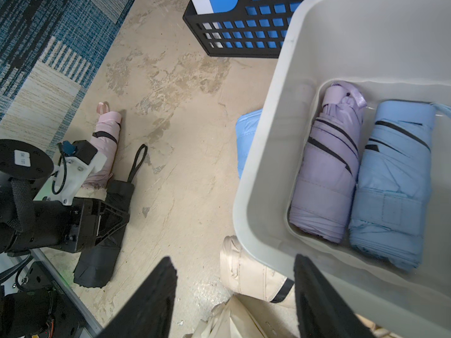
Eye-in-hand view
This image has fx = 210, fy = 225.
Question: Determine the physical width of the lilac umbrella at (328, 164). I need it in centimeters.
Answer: about 5.9 centimeters

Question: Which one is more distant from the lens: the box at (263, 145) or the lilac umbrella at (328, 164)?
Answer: the lilac umbrella

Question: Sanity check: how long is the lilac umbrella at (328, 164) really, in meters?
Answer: about 0.163 meters

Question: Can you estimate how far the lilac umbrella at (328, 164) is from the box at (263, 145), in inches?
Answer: about 3.8 inches

